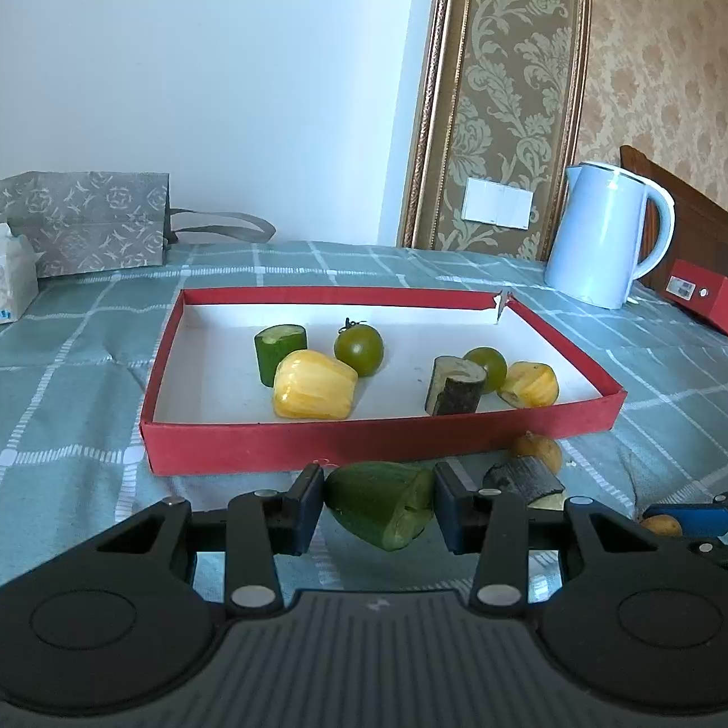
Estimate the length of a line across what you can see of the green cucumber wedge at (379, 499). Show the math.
Actual size ≈ 2.8 cm
Opposite edges: (377, 547), (381, 461)
Size in the image = √((381 − 377)² + (547 − 461)²) = 86 px
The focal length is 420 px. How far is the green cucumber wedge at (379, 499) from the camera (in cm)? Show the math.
Depth = focal length × actual size ÷ size in the image = 420 × 2.8 ÷ 86 = 13.7 cm
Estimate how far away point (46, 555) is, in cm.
13.0
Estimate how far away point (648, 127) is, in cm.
89.1
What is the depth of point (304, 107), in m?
0.674
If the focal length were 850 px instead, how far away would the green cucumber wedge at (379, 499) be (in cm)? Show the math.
Depth = focal length × actual size ÷ size in the image = 850 × 2.8 ÷ 86 = 27.7 cm
